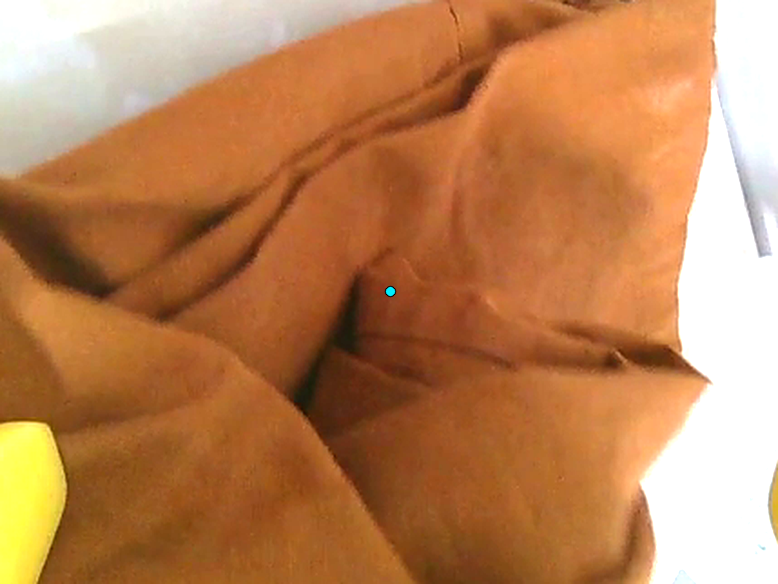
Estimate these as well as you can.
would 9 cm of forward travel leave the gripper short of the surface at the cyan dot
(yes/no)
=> no
